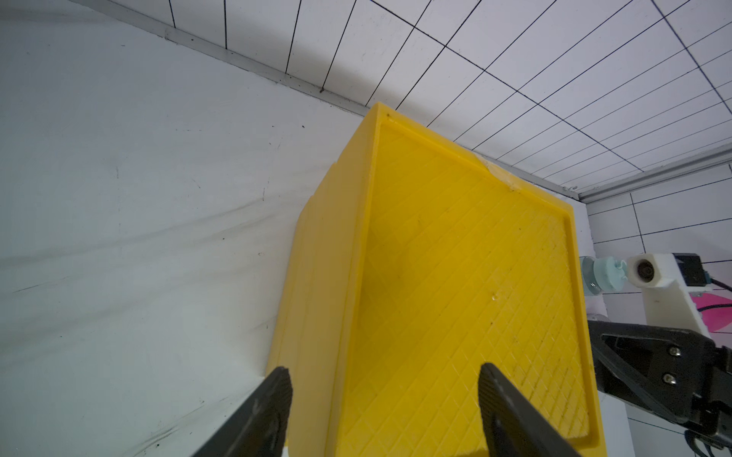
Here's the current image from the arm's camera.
**So how far away from us is pixel [283, 290] in this picture (m)? Round it. Reply in plain English.**
0.30 metres, roughly.

**what depth is pixel [277, 79] at
Answer in m. Round it. Reply in plain English.**
Close to 0.38 metres.

**How far from the camera would you say pixel [260, 280] is (m)? Round it. Reply in plain English.**
0.30 metres, roughly.

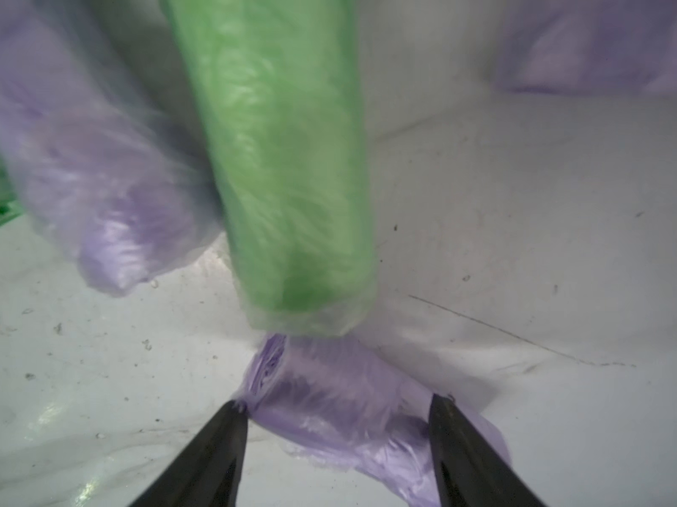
**So how far away from us is pixel [448, 151] in this picture (m)? Round it. Reply in plain English.**
0.09 metres, roughly.

**what depth is pixel [76, 342] at
Answer in m. Round it. Reply in plain English.**
Close to 0.12 metres.

**How far from the camera would you say pixel [451, 121] is (m)? Round it. Reply in plain English.**
0.08 metres, roughly.

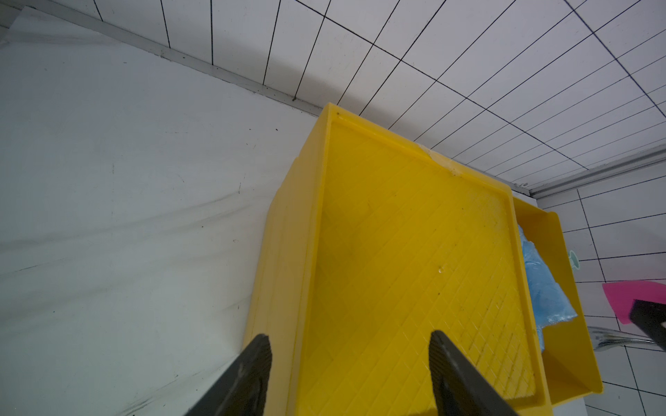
**So how far away from us is pixel [602, 240] in this picture (m)? Round it. Reply in plain English.**
0.63 metres, roughly.

**what depth is pixel [368, 108] at
Answer in m. Round it. Reply in plain English.**
Close to 0.47 metres.

**How far from the camera would you say pixel [610, 235] is (m)? Round it. Reply in plain English.**
0.61 metres, roughly.

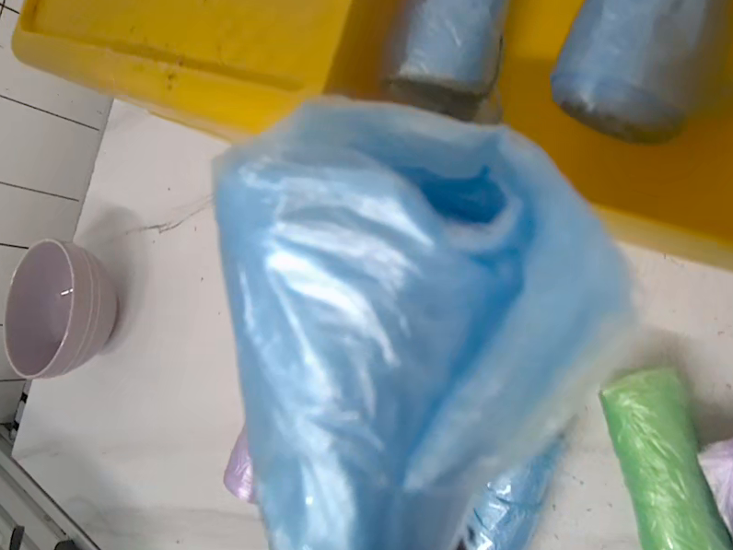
**So how far away from us is pixel [170, 340] in this picture (m)? Round it. Reply in plain English.**
0.54 metres, roughly.

**what depth is pixel [87, 242] at
Answer in m. Round it. Reply in plain English.**
Close to 0.63 metres.

**How far from the camera would you say pixel [156, 506] is (m)? Round it. Reply in plain English.**
0.52 metres, roughly.

